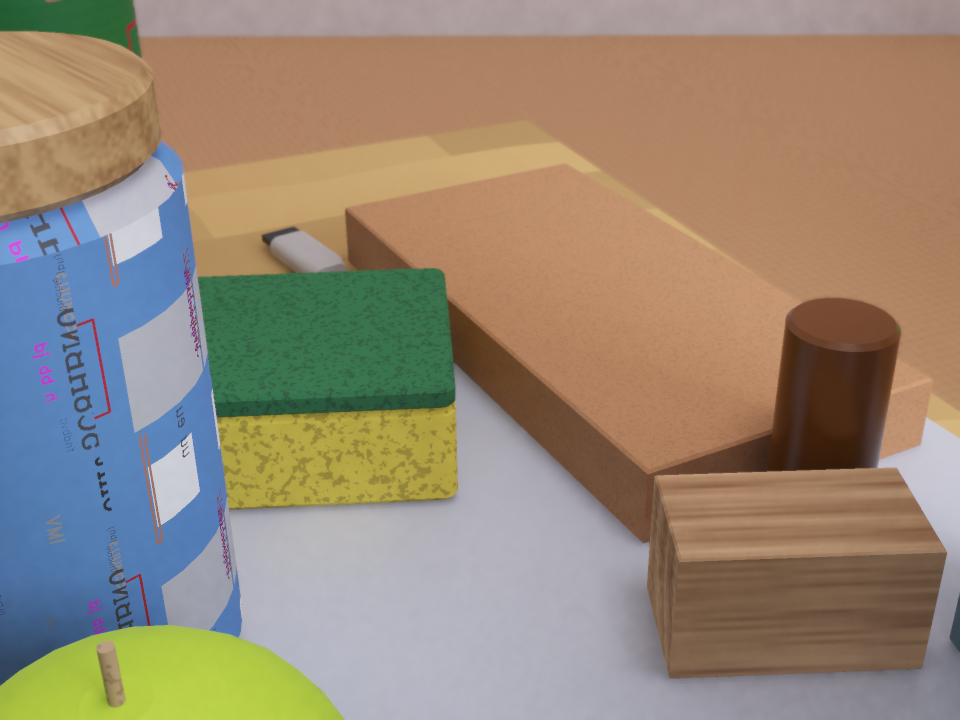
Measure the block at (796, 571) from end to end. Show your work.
Real size ≈ 6.5 cm
Edge pixels: (647, 577), (943, 567)
Size in pixels = √((943 − 647)² + (577 − 567)²) = 296 px
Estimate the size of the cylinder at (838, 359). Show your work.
Real size ≈ 4.1 cm
Edge pixels: (825, 469), (846, 298)
Size in pixels = √((846 − 825)² + (469 − 298)²) = 172 px
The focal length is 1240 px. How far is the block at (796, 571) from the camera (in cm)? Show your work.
Depth = focal length × real size ÷ size in pixels = 1240 × 6.5 ÷ 296 = 27.2 cm
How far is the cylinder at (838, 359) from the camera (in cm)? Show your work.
Depth = focal length × real size ÷ size in pixels = 1240 × 4.1 ÷ 172 = 29.6 cm
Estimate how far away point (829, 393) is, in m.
0.284
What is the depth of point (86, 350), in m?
0.212
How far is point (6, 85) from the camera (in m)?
0.214
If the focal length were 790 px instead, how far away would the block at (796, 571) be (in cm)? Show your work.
Depth = focal length × real size ÷ size in pixels = 790 × 6.5 ÷ 296 = 17.3 cm
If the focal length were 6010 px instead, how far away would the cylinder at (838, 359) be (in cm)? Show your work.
Depth = focal length × real size ÷ size in pixels = 6010 × 4.1 ÷ 172 = 143.3 cm
